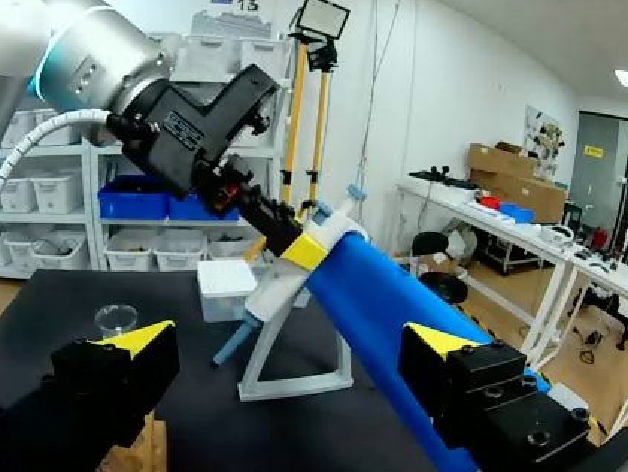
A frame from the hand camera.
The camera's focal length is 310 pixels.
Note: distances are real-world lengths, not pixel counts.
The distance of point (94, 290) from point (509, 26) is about 402 centimetres.
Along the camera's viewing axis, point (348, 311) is 23 centimetres out.
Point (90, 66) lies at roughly 15 centimetres from the camera.
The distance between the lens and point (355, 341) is 22 centimetres.
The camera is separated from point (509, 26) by 239 centimetres.
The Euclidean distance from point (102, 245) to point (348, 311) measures 191 centimetres.
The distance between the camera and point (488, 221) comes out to 163 centimetres.
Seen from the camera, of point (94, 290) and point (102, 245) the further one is point (102, 245).
